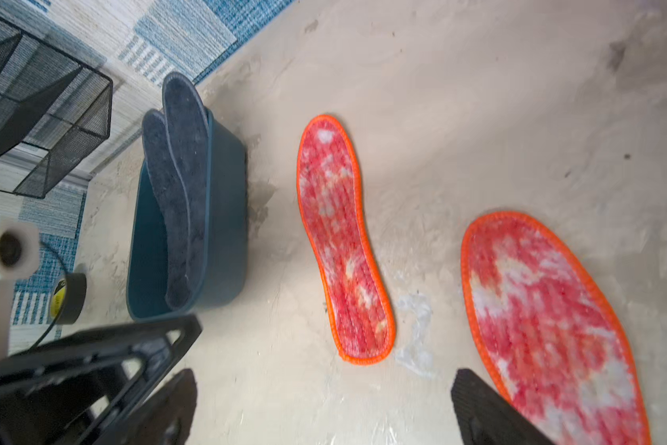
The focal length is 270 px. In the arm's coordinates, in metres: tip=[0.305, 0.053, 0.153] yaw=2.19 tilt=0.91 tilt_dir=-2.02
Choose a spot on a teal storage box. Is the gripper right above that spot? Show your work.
Teal storage box: at (225, 214)
Spot straight below the gripper: (422, 355)
Error right in the picture ≈ -0.198 m
Error up in the picture ≈ 0.132 m
Picture right, in the arm's axes = (cos(yaw), sin(yaw)) = (cos(2.19), sin(2.19)) = (-0.580, 0.814)
Picture up, in the arm's axes = (-sin(yaw), cos(yaw)) = (-0.814, -0.580)
Move = error right * picture right + error up * picture up = -0.198 * (-0.580, 0.814) + 0.132 * (-0.814, -0.580) = (0.007, -0.238) m
Target = tip + move = (0.305, 0.053) + (0.007, -0.238) = (0.312, -0.185) m
Length of the move = sqrt(0.007^2 + (-0.238)^2) = 0.238 m
Lined up (within 0.02 m)? 0.238 >= 0.02, so no
